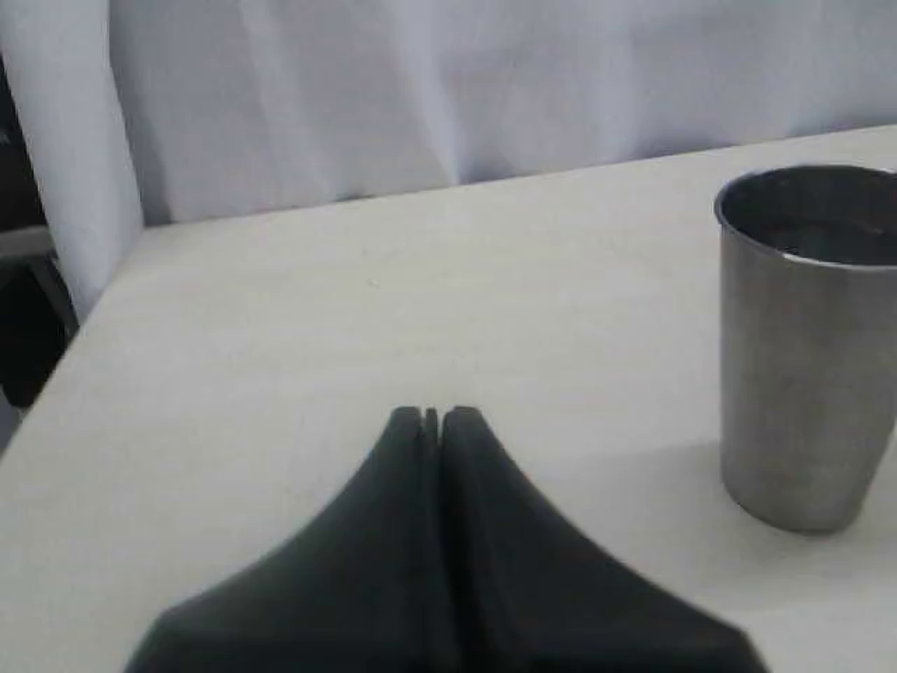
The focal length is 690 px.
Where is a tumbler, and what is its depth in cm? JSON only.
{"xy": [806, 349], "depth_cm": 25.5}
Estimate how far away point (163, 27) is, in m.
0.590
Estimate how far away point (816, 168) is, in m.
0.302
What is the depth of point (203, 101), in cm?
62.4
